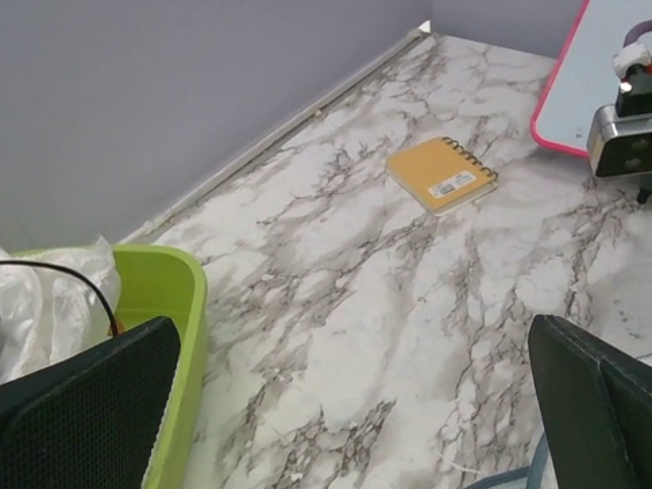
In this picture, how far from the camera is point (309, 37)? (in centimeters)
76 centimeters.
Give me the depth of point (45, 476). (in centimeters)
9 centimeters.
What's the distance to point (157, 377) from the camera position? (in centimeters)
14 centimeters.
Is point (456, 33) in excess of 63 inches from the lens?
No.
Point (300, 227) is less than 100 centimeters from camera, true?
Yes.
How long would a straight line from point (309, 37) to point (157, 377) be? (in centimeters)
69 centimeters.
